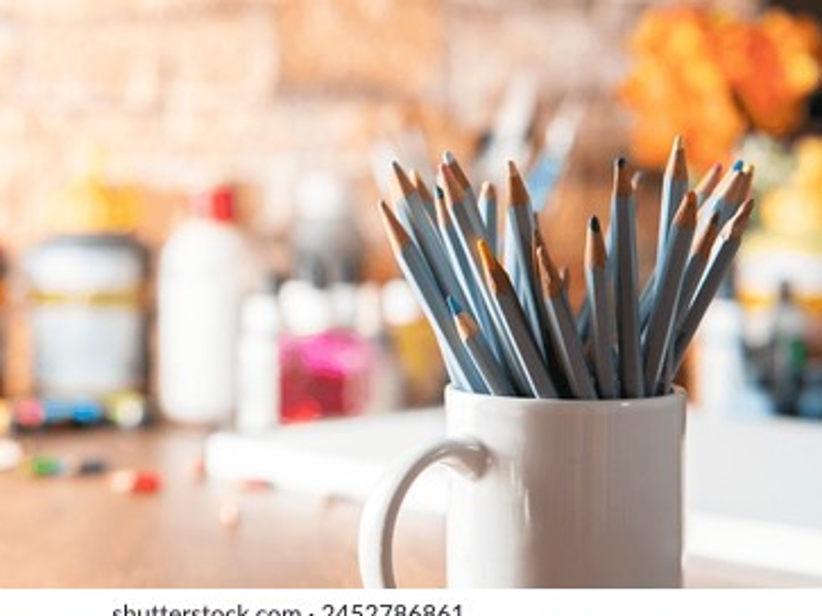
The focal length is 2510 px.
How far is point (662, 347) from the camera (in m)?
0.887
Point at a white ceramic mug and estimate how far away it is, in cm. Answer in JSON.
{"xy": [546, 494], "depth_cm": 87.9}
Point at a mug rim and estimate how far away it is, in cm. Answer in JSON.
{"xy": [564, 401], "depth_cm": 87.7}
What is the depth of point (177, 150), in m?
1.690
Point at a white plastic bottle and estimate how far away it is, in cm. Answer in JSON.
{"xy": [202, 311], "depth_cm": 156.4}
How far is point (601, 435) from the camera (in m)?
0.876
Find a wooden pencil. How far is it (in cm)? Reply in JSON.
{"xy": [626, 284], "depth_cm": 87.7}
